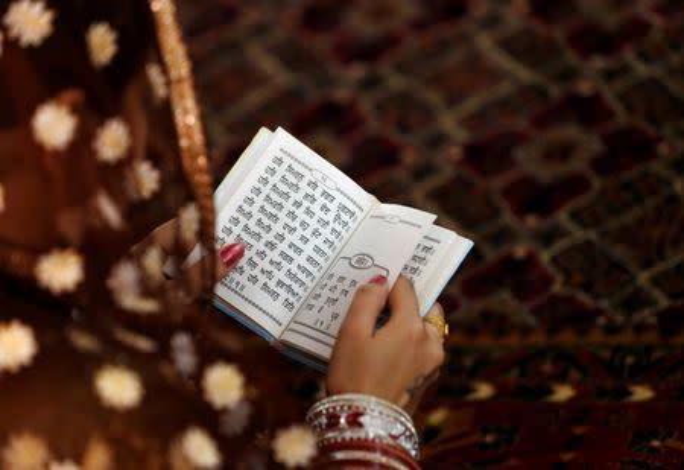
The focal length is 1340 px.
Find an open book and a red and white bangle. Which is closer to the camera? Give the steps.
Open book: pixel (318, 244), depth: about 91.7 cm
Red and white bangle: pixel (362, 423), depth: about 80.4 cm
Comparison: 80.4 < 91.7
Closer to the camera: red and white bangle
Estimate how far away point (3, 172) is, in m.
0.680
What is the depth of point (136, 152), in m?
0.712
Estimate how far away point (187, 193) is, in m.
0.743
